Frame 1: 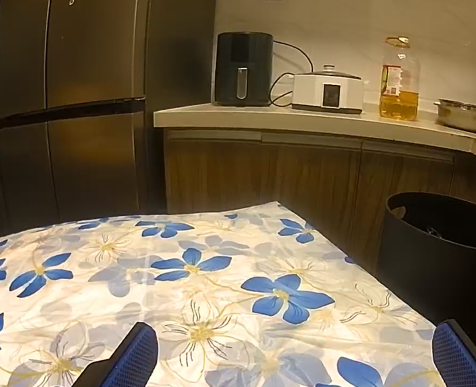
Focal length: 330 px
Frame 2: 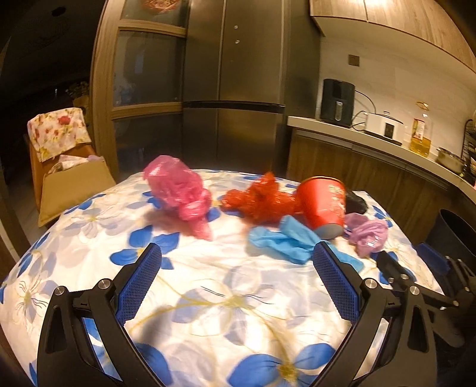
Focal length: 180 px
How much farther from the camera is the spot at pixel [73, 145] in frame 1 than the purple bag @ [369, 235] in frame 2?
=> 75.6 cm
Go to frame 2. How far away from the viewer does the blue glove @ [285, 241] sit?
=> roughly 22.4 cm
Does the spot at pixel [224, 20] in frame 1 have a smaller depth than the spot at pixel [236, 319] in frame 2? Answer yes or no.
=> no
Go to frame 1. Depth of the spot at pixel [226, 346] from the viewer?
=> roughly 27.8 cm
